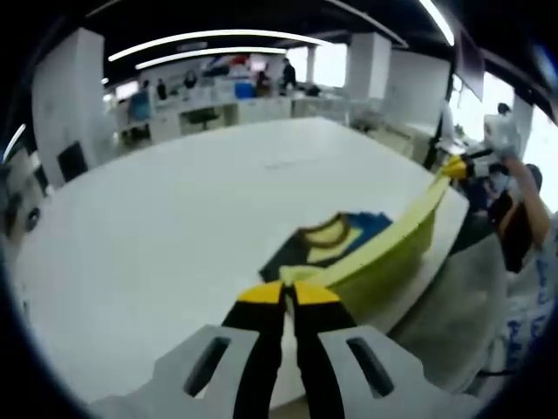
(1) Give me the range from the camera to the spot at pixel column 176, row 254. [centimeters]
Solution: I'd estimate 33.1 cm.
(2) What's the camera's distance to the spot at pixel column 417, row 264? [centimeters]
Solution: I'd say 33.1 cm.
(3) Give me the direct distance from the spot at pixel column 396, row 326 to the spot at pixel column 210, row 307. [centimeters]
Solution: I'd say 33.1 cm.
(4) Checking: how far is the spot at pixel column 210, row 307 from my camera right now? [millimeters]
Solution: Approximately 256 mm.
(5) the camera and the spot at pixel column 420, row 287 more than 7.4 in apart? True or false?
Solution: True.
